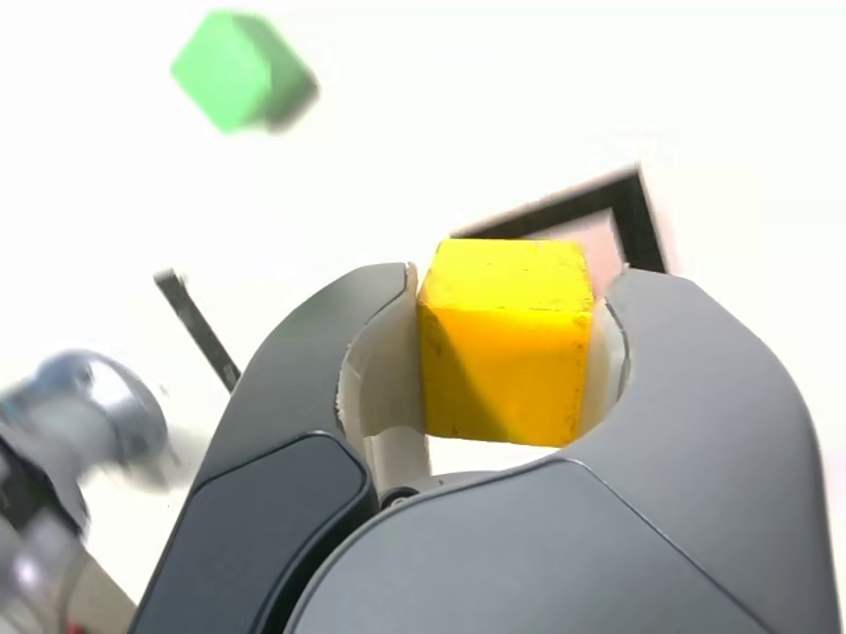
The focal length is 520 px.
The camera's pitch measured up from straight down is 31°.
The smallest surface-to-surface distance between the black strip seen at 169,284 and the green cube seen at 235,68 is 12.4 cm.
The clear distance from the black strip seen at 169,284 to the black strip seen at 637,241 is 17.8 cm.
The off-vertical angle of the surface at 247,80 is 88°.
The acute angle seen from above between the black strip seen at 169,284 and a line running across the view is 64°.
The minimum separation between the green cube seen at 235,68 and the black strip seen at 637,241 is 9.8 cm.
